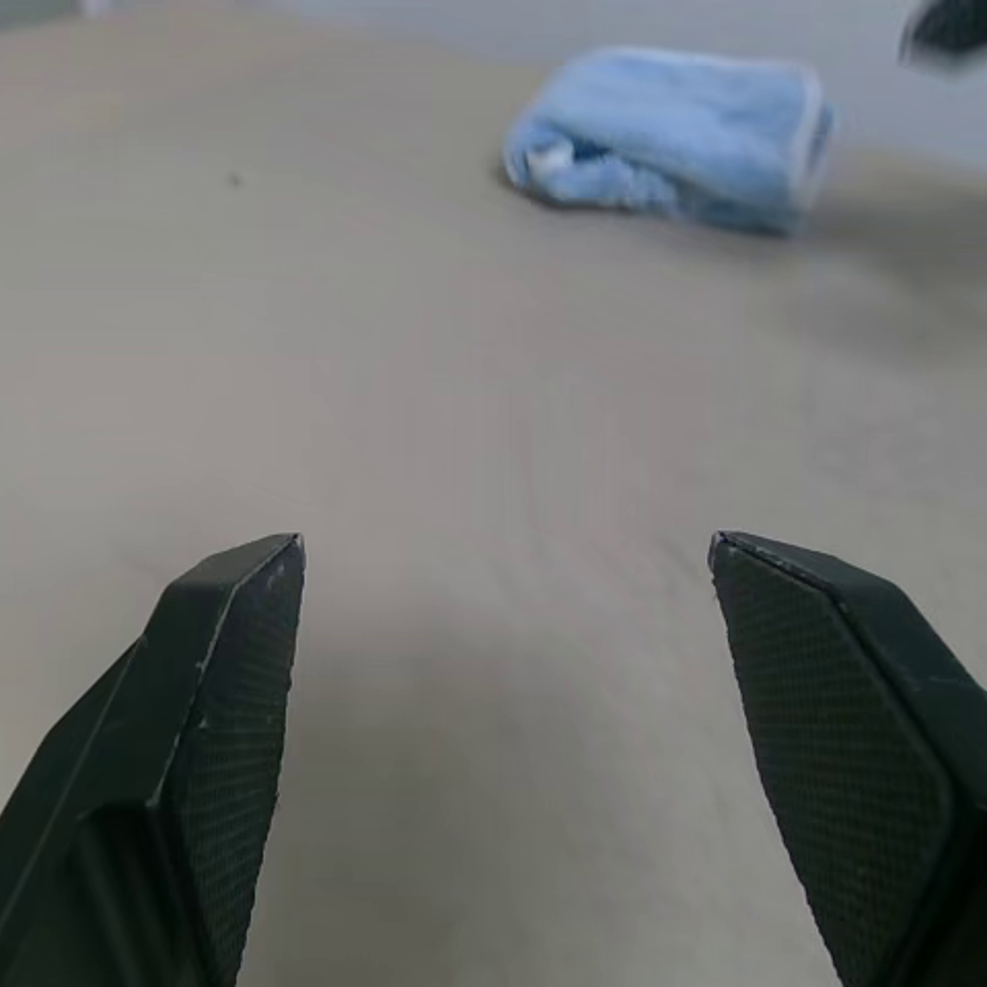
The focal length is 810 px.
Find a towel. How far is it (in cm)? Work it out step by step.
Position in the image: (675, 134)
Opposite edges: (526, 112), (825, 155)
Apparent size = √((825 - 526)² + (155 - 112)²) = 302 px
Real size ≈ 14.2 cm
Depth = focal length · real size / apparent size = 810 · 14.2 / 302 = 38.1 cm
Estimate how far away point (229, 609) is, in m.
0.075
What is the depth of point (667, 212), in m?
0.389
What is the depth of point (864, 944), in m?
0.068
